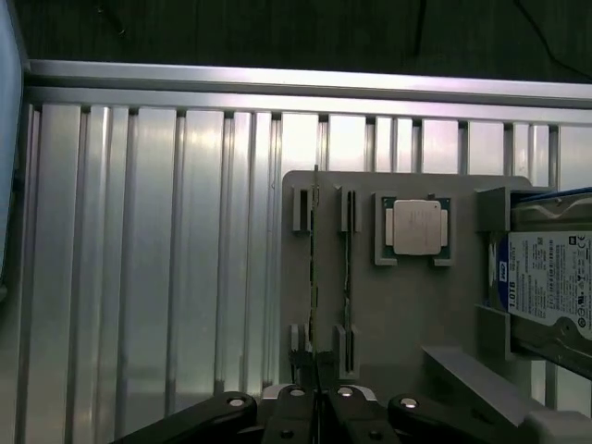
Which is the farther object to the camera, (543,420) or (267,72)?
(267,72)

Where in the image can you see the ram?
(314,278)

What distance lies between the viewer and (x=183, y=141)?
0.30 metres

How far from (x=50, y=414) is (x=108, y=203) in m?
0.18

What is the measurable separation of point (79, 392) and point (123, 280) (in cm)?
9.7

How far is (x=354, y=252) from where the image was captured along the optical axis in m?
0.30

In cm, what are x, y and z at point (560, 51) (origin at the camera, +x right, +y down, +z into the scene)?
(88.2, -58.3, 120.0)

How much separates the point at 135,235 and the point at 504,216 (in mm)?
286

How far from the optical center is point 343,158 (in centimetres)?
30.5

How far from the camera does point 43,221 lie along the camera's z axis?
294mm

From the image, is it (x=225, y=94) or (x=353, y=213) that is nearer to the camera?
(x=353, y=213)

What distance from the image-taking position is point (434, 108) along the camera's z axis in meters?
0.31

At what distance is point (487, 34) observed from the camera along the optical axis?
1189 mm

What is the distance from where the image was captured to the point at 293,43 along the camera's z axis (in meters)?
1.15

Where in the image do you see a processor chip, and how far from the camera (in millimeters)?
(415, 227), 285 millimeters

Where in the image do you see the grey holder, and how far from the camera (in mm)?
[407, 324], 296 mm

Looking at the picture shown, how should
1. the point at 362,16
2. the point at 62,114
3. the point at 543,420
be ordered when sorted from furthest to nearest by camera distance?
1. the point at 362,16
2. the point at 62,114
3. the point at 543,420

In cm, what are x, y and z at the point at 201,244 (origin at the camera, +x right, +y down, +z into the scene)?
(-7.7, 1.5, 29.8)

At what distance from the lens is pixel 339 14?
1164 millimetres

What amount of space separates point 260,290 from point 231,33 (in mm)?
1090

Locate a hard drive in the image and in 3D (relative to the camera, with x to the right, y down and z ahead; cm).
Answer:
[546,288], at (15.9, 3.9, 22.9)
